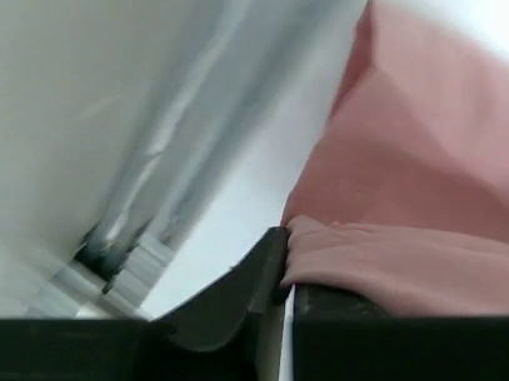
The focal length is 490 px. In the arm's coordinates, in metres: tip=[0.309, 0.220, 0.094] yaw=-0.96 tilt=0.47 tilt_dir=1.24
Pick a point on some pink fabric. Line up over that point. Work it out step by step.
Pink fabric: pixel (483, 205)
Where the gripper would land: (335, 167)
Error right in the picture: about 0.058 m
Error up in the picture: about -0.016 m
Picture right, in the arm's axes = (cos(yaw), sin(yaw)) = (cos(-0.96), sin(-0.96)) = (0.574, -0.819)
Picture up, in the arm's axes = (-sin(yaw), cos(yaw)) = (0.819, 0.574)
Move = error right * picture right + error up * picture up = 0.058 * (0.574, -0.819) + (-0.016) * (0.819, 0.574) = (0.020, -0.057) m
New position = tip + move = (0.309, 0.220) + (0.020, -0.057) = (0.329, 0.163) m
Length of the move = sqrt(0.020^2 + (-0.057)^2) = 0.060 m
Already lined up (within 0.02 m)? 0.060 >= 0.02, so no
